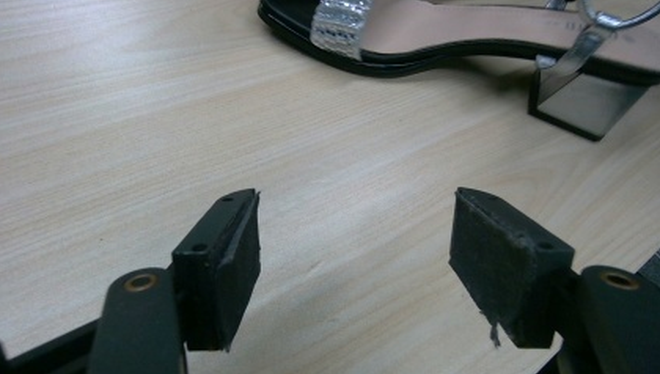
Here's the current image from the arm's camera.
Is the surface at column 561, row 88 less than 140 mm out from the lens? Nope
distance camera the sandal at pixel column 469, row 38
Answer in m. Estimated at 0.217 m.
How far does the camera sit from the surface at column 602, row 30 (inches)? Somewhere near 7.2 in.
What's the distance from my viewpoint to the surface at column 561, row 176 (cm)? Its depth is about 20.8 cm.
